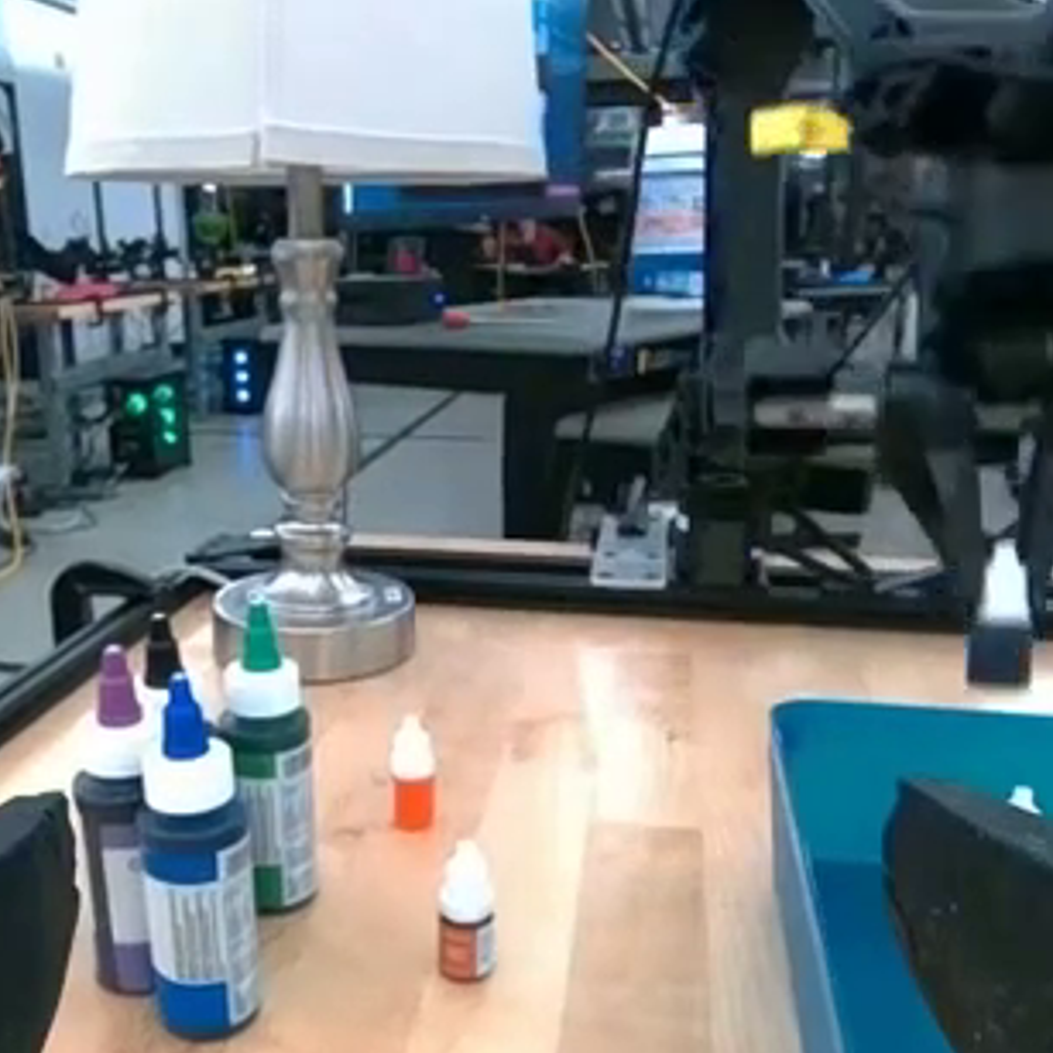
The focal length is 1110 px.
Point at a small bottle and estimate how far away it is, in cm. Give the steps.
Pixel: (464, 900)
Opposite edges: (468, 842), (468, 982)
Apparent size = 982 - 842 = 140 px
Real size ≈ 4.8 cm
Distance = focal length × real size / apparent size = 1110 × 4.8 / 140 = 38.1 cm
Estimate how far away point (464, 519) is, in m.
3.193
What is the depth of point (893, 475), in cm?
40.2
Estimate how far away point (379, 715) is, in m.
0.586
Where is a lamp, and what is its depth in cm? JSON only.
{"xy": [303, 90], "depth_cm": 47.3}
